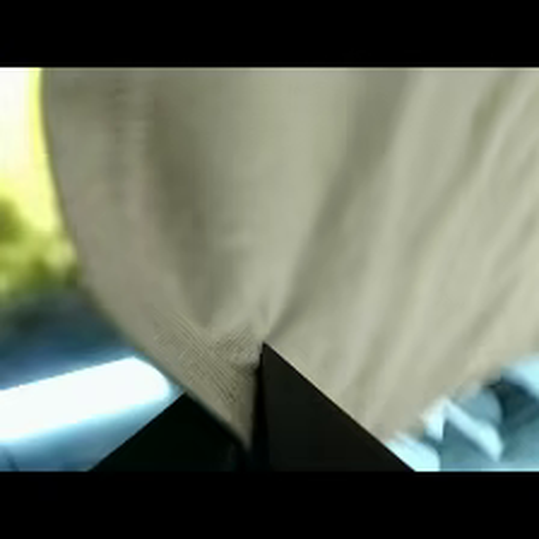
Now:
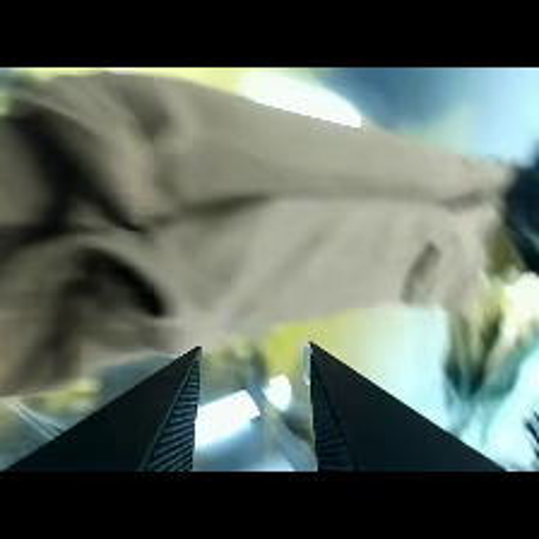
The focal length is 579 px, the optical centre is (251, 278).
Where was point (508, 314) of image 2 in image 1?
out of view
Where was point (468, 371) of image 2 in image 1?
out of view
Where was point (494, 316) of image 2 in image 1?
out of view
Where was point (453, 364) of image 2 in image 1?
out of view
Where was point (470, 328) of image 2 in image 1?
out of view
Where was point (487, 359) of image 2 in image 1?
out of view
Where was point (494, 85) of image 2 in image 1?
out of view
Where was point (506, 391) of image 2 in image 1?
out of view
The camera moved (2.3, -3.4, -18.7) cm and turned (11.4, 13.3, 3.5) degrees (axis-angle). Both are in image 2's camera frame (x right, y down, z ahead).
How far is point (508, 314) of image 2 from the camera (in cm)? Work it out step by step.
In image 1: out of view, so can't triangulate
Depth by eye ≈ 99.7 cm
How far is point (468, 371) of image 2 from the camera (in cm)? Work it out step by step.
In image 1: out of view, so can't triangulate
Depth by eye ≈ 103.8 cm
